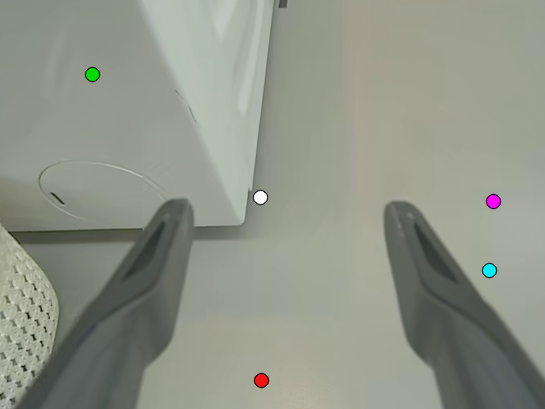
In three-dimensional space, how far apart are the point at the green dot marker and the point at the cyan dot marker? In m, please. 0.34 meters
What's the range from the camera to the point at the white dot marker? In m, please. 0.49 meters
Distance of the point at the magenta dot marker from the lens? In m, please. 0.45 meters
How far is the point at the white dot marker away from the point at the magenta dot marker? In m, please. 0.22 meters
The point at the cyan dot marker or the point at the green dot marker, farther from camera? the point at the cyan dot marker
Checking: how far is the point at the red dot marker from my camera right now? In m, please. 0.40 meters
